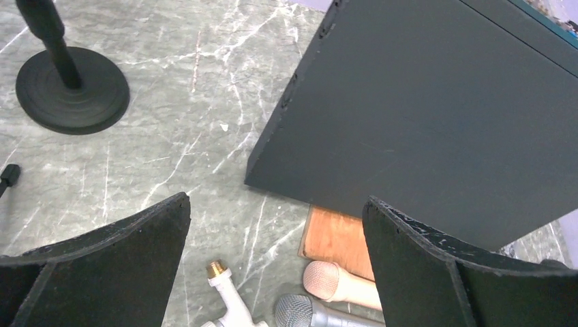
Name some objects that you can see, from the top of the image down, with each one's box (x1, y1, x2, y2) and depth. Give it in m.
1. black round stand: [16, 0, 130, 135]; 0.330 m
2. black stick: [16, 0, 82, 89]; 0.235 m
3. brown wooden board: [299, 206, 374, 281]; 0.415 m
4. beige microphone: [303, 261, 382, 311]; 0.359 m

